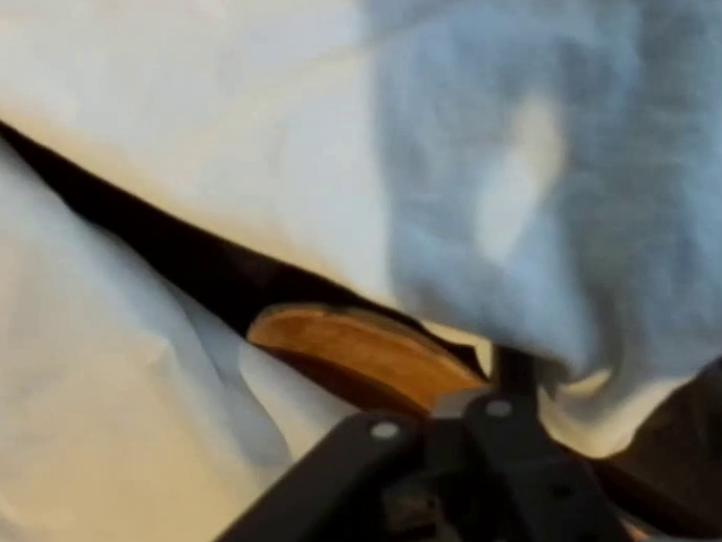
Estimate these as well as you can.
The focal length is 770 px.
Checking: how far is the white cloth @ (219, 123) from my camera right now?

That's 0.148 m.

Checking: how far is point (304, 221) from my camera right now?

That's 0.151 m.

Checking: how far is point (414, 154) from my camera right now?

That's 0.142 m.

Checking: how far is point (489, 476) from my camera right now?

That's 0.106 m.

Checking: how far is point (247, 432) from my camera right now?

That's 0.196 m.

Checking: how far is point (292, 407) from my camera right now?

That's 0.198 m.

